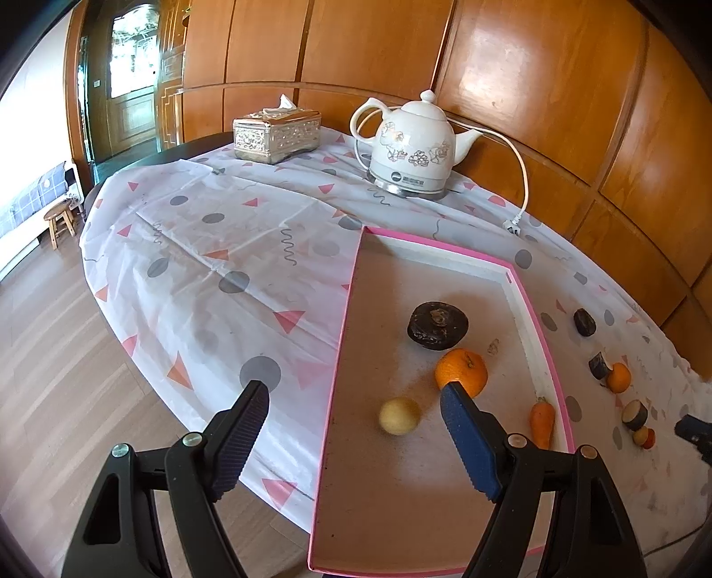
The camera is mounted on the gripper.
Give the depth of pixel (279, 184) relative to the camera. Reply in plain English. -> Roughly 39.8 cm from the viewpoint.
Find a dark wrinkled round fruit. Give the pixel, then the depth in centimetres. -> (438, 325), 20.5 cm
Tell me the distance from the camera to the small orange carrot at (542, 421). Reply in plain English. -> 16.5 cm, roughly.
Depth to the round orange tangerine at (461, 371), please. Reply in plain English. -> Roughly 17.1 cm from the viewpoint.
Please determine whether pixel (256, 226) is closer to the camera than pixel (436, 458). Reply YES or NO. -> NO
